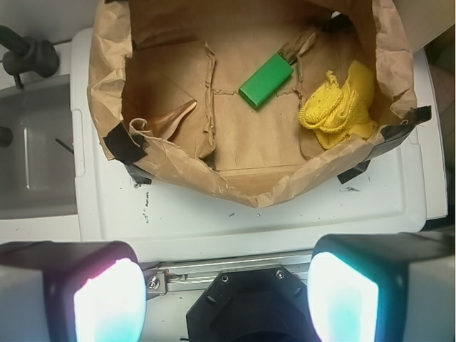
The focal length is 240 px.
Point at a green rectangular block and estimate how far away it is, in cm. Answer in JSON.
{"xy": [276, 70], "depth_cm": 25.9}
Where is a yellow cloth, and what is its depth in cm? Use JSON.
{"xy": [335, 112], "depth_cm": 23.0}
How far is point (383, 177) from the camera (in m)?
0.26
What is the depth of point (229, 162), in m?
0.27
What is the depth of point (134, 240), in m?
0.27
